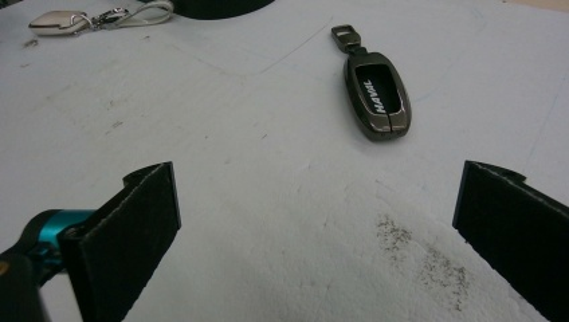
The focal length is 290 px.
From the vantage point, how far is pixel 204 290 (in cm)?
14.7

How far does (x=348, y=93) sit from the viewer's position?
9.03 inches

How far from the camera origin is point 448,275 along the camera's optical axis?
13.9cm

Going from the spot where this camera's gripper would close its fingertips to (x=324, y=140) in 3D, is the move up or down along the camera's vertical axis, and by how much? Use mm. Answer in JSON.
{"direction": "up", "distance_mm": 21}

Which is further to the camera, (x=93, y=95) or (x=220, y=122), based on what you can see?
(x=93, y=95)

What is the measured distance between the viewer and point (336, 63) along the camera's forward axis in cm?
25.6

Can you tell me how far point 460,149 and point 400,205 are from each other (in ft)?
0.197

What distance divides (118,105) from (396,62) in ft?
0.799

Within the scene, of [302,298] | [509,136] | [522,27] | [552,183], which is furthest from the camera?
[522,27]

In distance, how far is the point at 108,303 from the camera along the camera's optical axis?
0.202 feet

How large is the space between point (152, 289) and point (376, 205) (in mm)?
129

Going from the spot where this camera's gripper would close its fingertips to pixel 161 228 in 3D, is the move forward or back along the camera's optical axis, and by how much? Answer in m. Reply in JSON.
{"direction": "back", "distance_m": 0.029}

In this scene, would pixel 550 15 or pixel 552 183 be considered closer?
pixel 552 183

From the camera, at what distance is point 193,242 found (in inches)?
6.47

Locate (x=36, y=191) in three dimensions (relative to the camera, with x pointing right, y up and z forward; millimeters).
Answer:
(-173, -21, 202)

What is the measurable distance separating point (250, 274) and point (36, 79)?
31.5 centimetres

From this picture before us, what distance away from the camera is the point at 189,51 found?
0.299 meters

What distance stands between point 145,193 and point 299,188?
0.369 ft

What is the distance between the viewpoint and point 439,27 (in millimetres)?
275

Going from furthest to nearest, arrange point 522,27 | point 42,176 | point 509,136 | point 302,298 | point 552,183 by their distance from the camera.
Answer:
point 522,27 → point 42,176 → point 509,136 → point 552,183 → point 302,298

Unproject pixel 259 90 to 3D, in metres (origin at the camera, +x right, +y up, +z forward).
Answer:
(-0.021, 0.059, 0.245)

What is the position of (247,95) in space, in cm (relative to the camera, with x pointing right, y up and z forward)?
(-3.0, 5.4, 24.2)

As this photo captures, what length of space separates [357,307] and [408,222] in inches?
2.12

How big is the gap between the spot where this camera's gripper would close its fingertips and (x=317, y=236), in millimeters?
59

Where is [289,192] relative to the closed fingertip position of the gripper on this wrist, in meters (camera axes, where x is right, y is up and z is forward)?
(-0.006, -0.013, 0.066)

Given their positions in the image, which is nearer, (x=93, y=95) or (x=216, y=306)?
(x=216, y=306)

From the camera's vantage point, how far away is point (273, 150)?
20.1 centimetres
